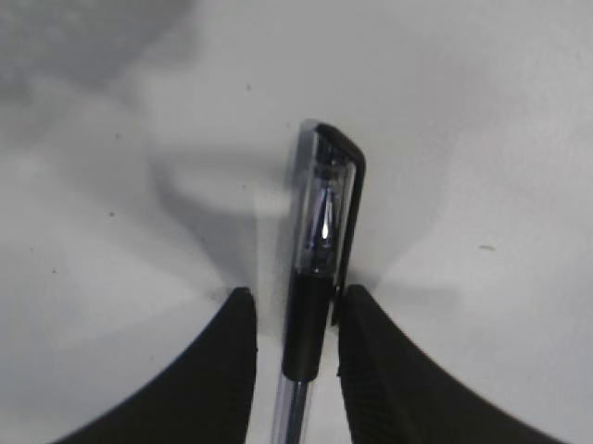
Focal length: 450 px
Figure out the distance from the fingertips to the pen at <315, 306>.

0.7 centimetres

